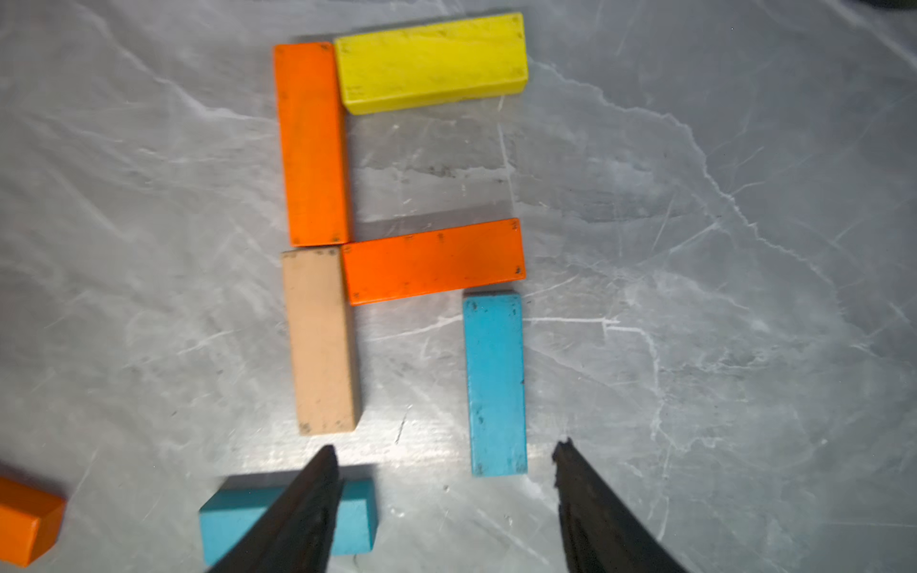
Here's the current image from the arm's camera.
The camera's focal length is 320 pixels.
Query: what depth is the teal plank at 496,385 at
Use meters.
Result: ~0.168 m.
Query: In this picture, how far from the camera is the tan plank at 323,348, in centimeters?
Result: ~16.5 cm.
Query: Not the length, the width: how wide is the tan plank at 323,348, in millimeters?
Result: ~33 mm.
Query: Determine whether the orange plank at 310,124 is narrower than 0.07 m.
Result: Yes.
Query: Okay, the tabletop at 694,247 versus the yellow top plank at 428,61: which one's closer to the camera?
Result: The yellow top plank.
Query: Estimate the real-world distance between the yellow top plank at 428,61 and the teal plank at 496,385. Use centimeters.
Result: ~15.4 cm.
